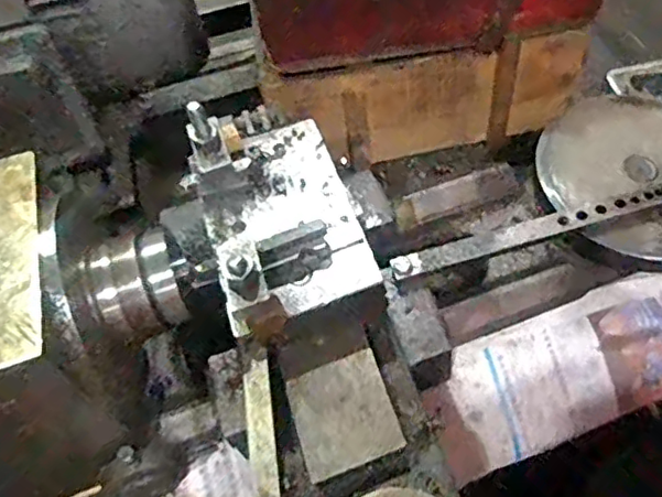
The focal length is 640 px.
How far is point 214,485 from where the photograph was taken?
0.59 m

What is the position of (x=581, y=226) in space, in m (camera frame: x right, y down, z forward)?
(0.214, -0.019, 0.529)

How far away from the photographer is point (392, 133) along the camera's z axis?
73.2cm

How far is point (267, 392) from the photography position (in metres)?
0.47

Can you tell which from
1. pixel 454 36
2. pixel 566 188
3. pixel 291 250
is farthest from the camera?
pixel 454 36

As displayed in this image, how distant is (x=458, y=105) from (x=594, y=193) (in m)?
0.22

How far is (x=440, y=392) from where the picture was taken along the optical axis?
0.59 m

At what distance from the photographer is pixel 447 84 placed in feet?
2.26

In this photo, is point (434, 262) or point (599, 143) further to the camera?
point (599, 143)

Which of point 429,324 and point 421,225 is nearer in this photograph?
point 429,324

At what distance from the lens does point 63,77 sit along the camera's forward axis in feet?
1.98

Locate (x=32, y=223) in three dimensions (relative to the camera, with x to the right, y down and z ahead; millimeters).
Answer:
(-181, -17, 417)

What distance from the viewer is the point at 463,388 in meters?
0.59

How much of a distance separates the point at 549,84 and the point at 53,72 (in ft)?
1.68

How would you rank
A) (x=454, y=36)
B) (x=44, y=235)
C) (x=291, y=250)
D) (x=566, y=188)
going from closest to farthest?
1. (x=44, y=235)
2. (x=291, y=250)
3. (x=566, y=188)
4. (x=454, y=36)

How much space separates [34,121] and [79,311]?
28.6cm

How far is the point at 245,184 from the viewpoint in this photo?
0.54m

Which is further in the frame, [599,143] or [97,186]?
[97,186]

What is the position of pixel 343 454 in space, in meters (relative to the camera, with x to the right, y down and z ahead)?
(0.010, 0.138, 0.455)

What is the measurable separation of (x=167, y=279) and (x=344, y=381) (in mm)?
143

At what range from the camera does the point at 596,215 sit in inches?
20.87

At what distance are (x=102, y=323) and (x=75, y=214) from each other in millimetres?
274

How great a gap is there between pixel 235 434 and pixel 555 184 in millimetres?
344
